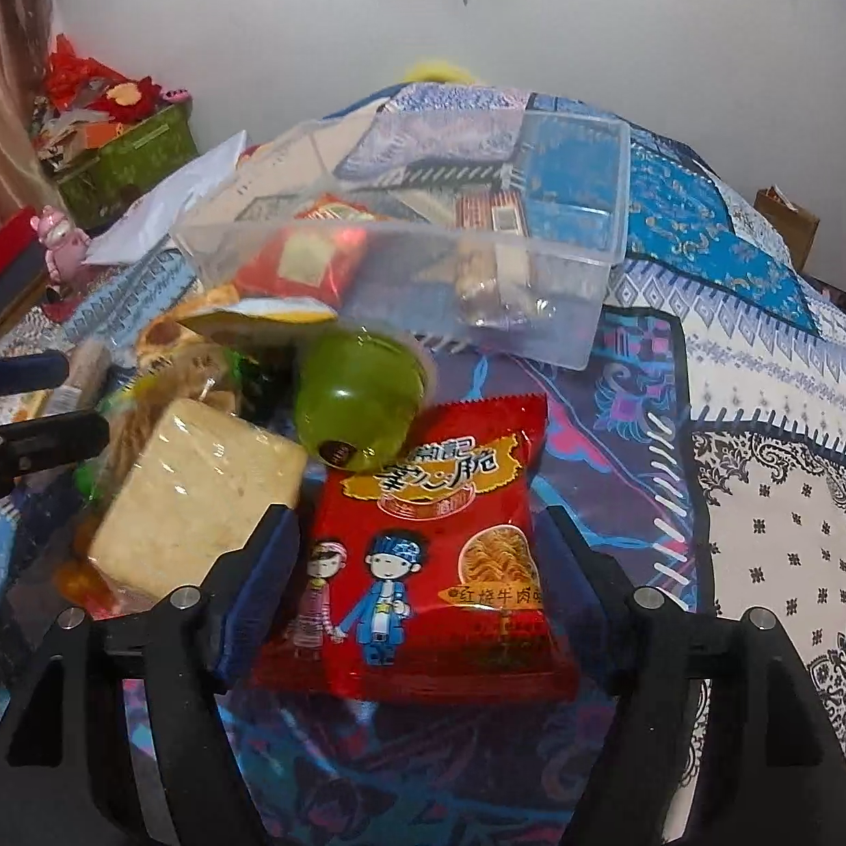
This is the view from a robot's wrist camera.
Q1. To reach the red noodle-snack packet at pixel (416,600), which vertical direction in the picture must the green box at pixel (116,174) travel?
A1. Down.

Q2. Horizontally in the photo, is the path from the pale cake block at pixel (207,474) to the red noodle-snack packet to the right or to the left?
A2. Right.

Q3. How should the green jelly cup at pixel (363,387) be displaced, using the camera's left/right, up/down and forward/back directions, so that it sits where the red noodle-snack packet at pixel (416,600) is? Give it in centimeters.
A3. Right by 1.8 cm / down by 5.9 cm / back by 3.5 cm.

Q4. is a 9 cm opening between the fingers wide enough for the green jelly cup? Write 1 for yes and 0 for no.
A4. 1

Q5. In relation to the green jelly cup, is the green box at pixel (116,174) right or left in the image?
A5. Left.

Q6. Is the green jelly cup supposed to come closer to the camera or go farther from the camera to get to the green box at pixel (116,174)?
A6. Farther.

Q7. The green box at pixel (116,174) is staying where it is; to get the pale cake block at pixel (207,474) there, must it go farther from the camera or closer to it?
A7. Farther.

